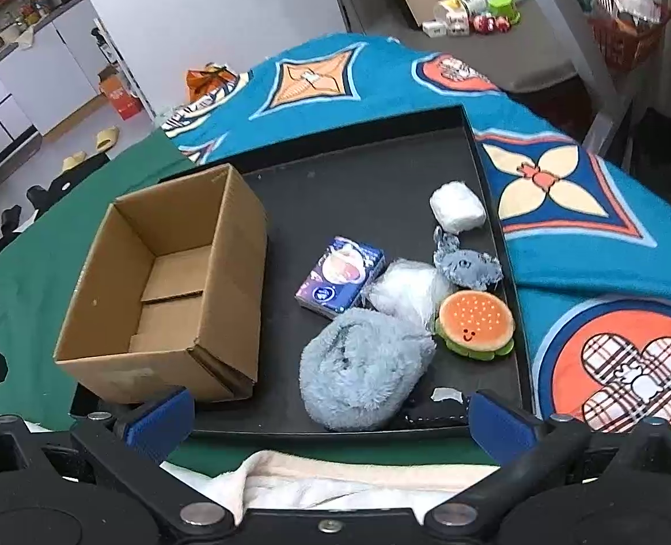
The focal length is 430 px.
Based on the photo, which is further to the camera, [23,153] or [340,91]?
[23,153]

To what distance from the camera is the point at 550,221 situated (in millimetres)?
366

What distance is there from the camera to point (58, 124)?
229.0 centimetres

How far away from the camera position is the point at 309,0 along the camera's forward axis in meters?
1.55

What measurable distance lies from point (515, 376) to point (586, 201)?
0.19 m

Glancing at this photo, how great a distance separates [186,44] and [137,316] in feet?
4.74

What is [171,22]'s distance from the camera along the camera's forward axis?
1365 millimetres

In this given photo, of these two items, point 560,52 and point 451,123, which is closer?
point 451,123

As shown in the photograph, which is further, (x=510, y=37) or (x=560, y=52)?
(x=510, y=37)

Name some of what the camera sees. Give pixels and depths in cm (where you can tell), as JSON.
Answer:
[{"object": "black tray", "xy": [364, 184], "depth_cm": 45.5}, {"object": "clear plastic bag", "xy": [405, 285]}, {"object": "burger plush", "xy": [477, 322], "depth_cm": 29.9}, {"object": "fluffy blue-grey plush", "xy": [359, 368], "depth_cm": 27.1}, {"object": "blue patterned blanket", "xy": [606, 265], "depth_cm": 31.8}, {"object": "white wad", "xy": [457, 207], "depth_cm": 36.8}]

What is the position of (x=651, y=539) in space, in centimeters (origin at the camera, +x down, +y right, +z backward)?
(3.8, 4.6, -4.0)

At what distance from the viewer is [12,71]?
1887mm

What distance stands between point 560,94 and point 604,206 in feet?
1.05

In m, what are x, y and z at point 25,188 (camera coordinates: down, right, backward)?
(-0.524, -1.860, -2.068)

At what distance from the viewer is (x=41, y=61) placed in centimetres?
196.2

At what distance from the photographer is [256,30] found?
60.37 inches

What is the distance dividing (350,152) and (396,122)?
0.07 m

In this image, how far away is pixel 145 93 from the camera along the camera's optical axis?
1.52m
